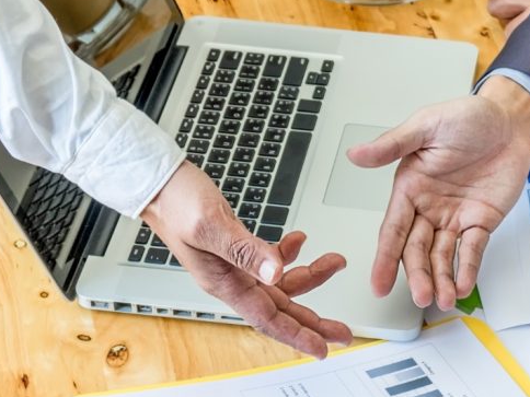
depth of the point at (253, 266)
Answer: 39.3 in
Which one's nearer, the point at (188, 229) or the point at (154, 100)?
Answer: the point at (188, 229)
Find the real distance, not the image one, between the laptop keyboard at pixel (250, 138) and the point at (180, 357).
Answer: 6.9 in
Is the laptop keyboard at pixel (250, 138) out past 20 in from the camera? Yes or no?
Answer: yes
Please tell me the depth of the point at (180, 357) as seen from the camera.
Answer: 41.8 in
